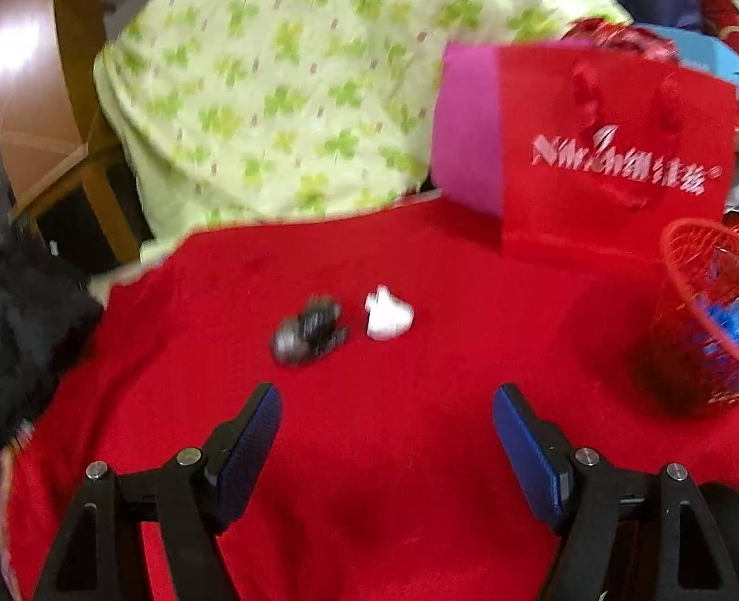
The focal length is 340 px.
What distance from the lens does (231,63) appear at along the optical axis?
767 millimetres

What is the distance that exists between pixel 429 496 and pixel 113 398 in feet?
1.740

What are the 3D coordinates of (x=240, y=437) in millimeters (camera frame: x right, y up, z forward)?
(-36, -37, 84)

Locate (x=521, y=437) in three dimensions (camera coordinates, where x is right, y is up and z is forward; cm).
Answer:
(4.3, -3.9, 8.5)

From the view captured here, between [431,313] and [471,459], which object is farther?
[431,313]

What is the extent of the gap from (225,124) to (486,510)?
3.434ft

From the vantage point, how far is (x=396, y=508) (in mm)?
259

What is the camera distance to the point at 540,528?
20.8 cm

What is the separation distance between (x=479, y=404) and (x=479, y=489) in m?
0.092

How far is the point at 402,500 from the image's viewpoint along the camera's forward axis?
26.4 cm

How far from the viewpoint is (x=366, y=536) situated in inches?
9.58

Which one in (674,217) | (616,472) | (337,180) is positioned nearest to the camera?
(616,472)

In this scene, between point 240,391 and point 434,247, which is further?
point 434,247

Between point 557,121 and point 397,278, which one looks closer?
point 557,121

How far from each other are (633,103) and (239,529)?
65.0cm

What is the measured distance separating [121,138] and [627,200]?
50.12 inches

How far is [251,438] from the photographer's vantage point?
0.290 feet

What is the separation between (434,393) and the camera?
0.349 meters

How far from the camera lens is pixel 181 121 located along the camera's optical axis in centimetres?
79.6

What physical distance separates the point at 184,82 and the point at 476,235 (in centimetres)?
92.9

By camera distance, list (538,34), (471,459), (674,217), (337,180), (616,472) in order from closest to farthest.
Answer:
1. (616,472)
2. (471,459)
3. (674,217)
4. (538,34)
5. (337,180)

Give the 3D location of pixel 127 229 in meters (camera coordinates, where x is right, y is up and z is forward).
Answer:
(-0.728, 0.208, 0.823)

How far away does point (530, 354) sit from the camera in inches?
13.95
